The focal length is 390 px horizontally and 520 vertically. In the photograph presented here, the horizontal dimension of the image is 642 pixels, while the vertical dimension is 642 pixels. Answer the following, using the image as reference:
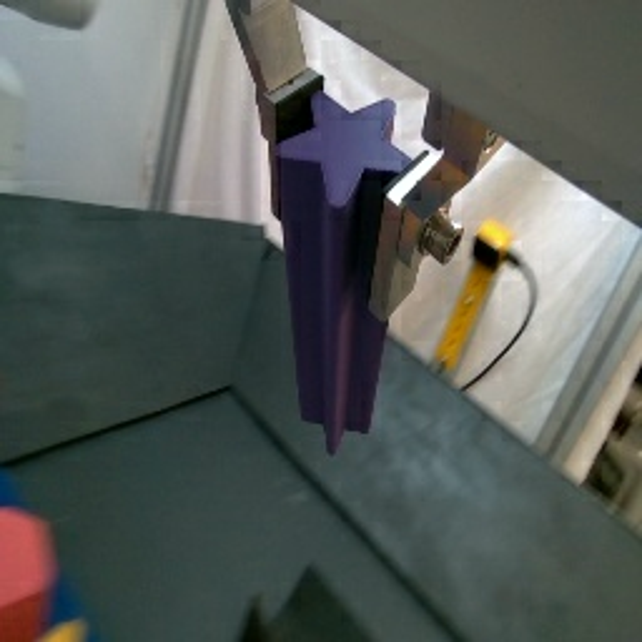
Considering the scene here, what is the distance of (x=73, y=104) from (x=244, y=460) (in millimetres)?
730

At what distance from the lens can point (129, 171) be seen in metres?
0.993

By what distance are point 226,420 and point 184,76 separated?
26.57 inches

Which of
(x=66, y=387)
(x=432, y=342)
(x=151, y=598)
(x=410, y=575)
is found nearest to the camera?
(x=151, y=598)

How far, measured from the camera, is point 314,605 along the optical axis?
1.241 ft

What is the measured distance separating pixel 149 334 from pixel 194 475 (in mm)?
152

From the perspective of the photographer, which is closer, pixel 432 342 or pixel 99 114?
pixel 432 342

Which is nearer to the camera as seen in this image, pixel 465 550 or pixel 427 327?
pixel 465 550

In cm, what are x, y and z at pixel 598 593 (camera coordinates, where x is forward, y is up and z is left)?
(43.8, -22.8, -32.0)

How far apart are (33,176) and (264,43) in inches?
37.02

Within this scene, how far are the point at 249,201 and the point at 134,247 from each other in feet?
1.241

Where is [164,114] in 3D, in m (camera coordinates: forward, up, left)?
(0.964, 0.389, 0.369)

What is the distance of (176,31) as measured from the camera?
925 millimetres

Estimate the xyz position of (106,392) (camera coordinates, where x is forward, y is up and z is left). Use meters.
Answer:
(0.461, -0.061, 0.244)

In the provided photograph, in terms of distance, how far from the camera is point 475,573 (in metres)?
0.463

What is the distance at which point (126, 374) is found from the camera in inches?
19.00

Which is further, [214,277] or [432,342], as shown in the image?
[432,342]

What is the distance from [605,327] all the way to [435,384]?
0.224 meters

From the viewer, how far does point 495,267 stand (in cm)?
56.4

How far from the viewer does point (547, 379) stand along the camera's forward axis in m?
0.584

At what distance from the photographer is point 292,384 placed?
1.970ft

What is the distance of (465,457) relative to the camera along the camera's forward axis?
51.8 centimetres

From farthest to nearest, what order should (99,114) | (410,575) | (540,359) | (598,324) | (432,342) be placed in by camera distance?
(99,114), (432,342), (540,359), (598,324), (410,575)
